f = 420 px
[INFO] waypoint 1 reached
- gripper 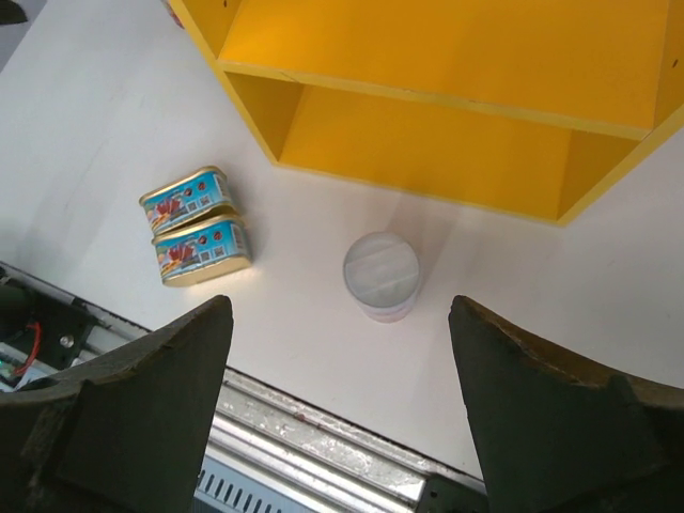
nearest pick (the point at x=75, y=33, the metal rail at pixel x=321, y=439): The metal rail at pixel x=321, y=439
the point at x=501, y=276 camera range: 44.8 cm
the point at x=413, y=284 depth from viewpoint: 33.8 cm
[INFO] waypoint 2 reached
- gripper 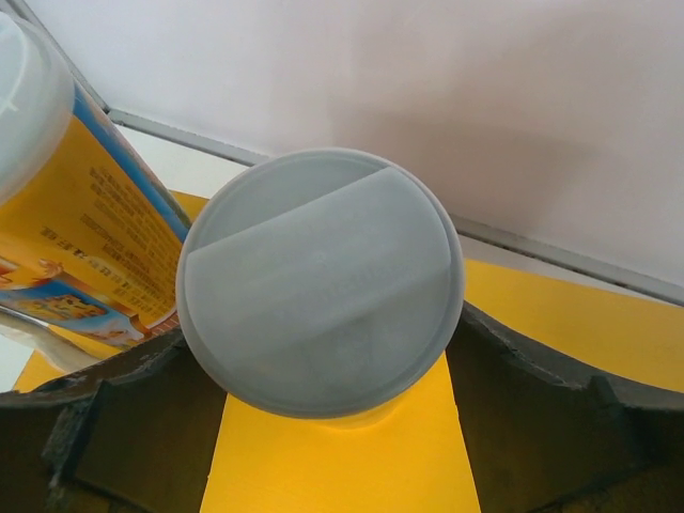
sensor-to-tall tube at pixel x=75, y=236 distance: 11.2 cm
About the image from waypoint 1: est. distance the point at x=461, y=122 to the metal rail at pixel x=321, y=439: 38.8 cm
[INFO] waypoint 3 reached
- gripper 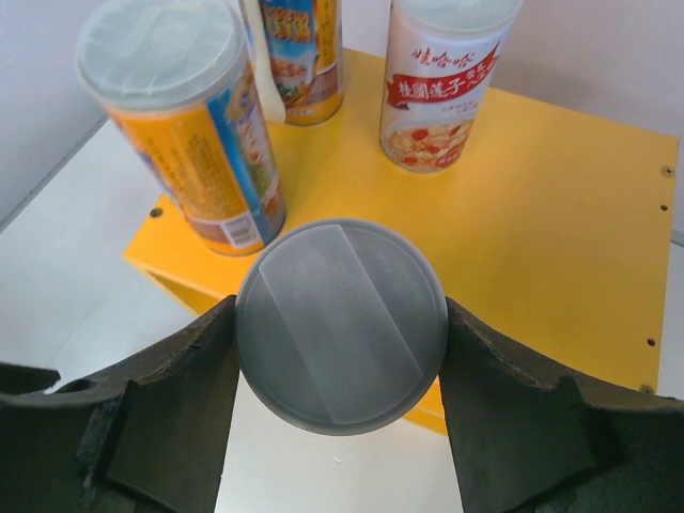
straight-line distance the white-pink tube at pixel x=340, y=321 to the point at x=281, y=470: 49.6 cm
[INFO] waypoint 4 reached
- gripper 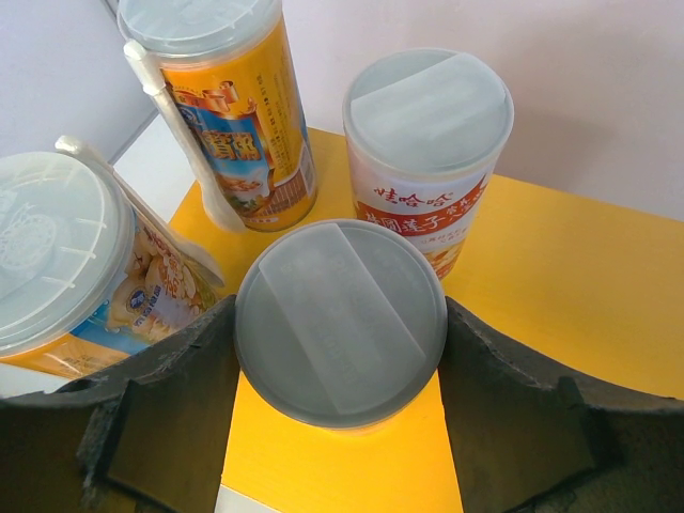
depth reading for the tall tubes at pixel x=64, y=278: 11.4 cm
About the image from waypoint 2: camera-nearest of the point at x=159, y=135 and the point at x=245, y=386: The point at x=245, y=386
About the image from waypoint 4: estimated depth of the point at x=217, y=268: 23.8 cm
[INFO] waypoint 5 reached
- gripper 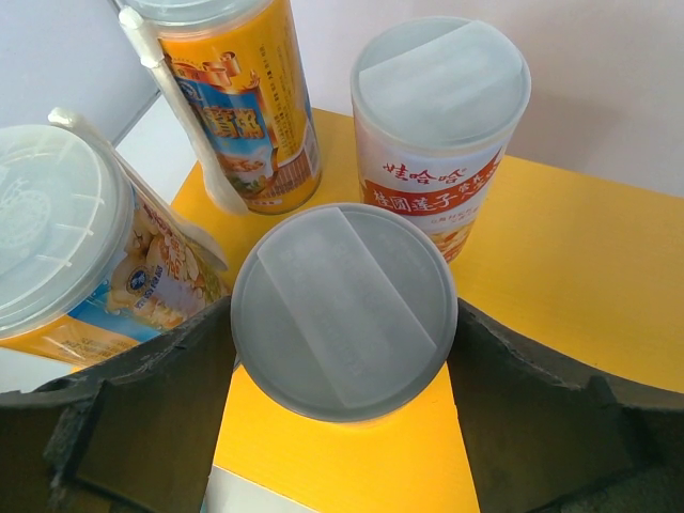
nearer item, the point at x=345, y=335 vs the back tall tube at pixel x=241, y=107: The point at x=345, y=335
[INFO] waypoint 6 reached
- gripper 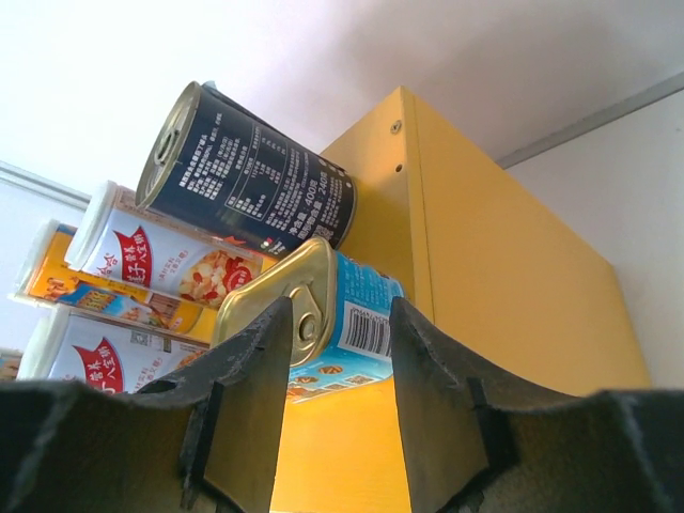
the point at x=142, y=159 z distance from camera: 74.9 cm
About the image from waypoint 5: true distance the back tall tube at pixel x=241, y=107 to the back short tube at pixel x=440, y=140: 9.3 cm
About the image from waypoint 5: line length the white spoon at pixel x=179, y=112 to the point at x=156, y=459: 15.1 cm
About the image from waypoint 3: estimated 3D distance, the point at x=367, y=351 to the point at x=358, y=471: 48.6 cm
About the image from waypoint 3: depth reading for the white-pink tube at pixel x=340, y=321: 12.4 cm
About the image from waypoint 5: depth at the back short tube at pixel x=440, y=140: 14.5 cm
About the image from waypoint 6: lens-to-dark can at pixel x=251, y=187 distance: 21.4 cm
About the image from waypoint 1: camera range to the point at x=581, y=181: 39.3 cm
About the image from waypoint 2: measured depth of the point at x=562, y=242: 59.1 cm
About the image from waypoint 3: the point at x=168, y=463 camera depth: 7.7 cm
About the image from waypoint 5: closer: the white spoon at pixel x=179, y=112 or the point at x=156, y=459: The point at x=156, y=459
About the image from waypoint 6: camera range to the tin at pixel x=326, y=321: 14.9 cm
